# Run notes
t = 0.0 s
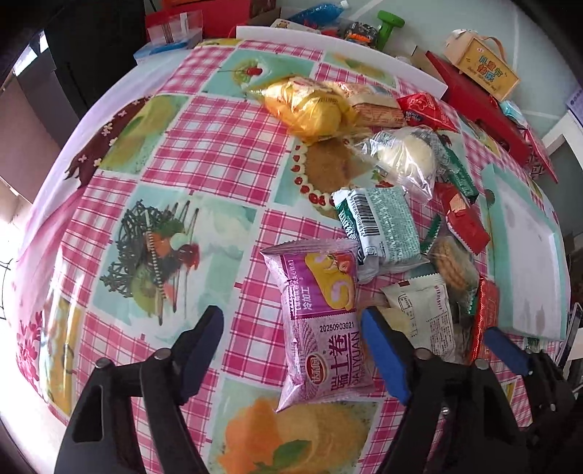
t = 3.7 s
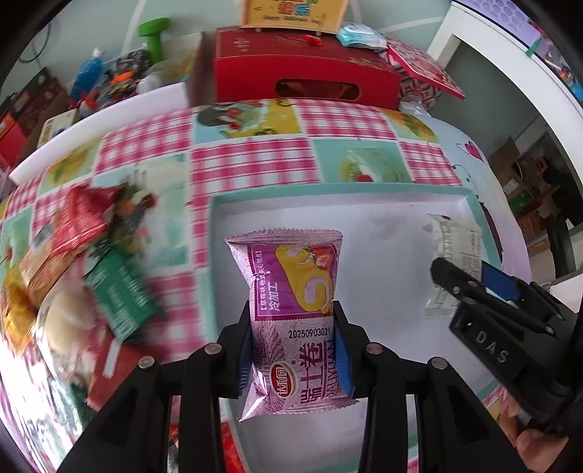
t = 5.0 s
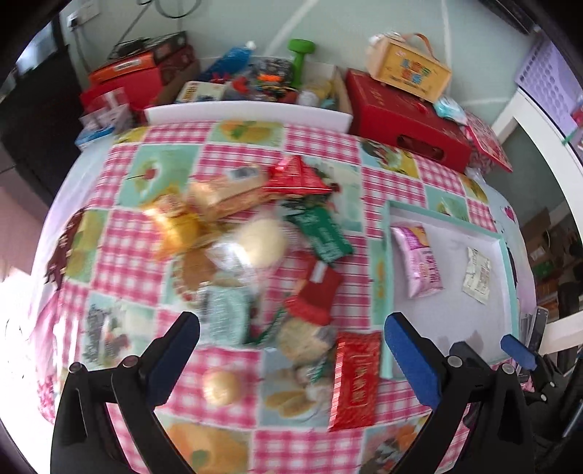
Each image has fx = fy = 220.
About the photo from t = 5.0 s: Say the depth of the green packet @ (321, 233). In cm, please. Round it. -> That's 25 centimetres.
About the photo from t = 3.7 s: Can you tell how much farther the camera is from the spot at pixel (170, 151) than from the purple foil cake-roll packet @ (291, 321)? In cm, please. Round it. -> 10 centimetres, approximately.
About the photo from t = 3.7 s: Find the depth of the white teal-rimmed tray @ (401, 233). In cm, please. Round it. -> Roughly 19 centimetres.
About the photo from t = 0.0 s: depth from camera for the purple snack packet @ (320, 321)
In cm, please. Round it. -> I'd estimate 11 centimetres.
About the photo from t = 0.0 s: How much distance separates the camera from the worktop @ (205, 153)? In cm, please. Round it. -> About 17 centimetres from the camera.
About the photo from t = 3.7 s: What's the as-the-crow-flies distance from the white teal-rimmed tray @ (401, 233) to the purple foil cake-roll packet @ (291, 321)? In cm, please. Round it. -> That's roughly 15 centimetres.
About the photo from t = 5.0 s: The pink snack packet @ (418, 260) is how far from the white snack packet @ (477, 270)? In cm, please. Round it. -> Approximately 14 centimetres.
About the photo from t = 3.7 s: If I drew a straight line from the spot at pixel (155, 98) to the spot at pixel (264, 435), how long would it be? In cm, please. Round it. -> About 37 centimetres, straight-line.
